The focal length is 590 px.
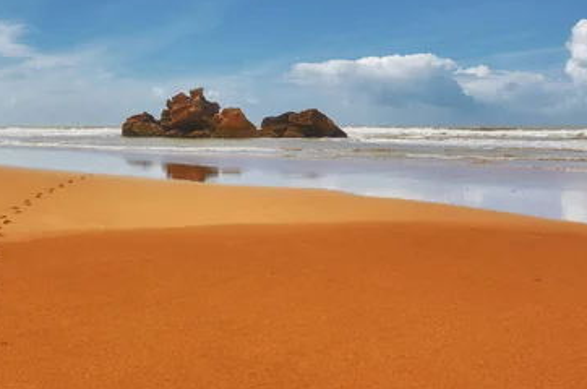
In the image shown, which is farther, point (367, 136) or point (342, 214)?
point (367, 136)

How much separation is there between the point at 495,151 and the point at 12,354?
32.2 meters

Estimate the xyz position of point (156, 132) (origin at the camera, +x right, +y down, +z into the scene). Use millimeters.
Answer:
(-16569, -7536, 69375)

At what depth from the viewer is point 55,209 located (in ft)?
33.0

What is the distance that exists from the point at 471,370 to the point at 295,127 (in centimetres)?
6427

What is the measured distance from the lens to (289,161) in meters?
26.4

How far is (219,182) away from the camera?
1632cm

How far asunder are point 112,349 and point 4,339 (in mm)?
807

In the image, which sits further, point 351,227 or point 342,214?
point 342,214

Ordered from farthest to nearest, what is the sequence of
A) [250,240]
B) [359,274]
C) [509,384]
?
[250,240], [359,274], [509,384]

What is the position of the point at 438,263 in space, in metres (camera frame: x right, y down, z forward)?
(1.51, 0.72, 6.51)

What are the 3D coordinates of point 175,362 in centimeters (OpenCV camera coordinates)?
(-75, 106, 370)

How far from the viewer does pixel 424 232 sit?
8253mm

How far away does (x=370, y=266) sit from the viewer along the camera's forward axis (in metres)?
6.26

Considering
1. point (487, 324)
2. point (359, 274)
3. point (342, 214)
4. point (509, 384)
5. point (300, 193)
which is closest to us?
point (509, 384)

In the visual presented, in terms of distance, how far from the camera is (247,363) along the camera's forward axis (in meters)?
3.75

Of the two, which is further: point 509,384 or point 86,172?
point 86,172

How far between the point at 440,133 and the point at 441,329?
212 feet

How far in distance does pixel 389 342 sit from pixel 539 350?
950mm

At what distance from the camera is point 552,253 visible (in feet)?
23.5

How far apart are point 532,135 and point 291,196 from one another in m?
52.7

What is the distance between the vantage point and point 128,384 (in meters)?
3.38

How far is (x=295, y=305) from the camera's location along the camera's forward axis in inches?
194
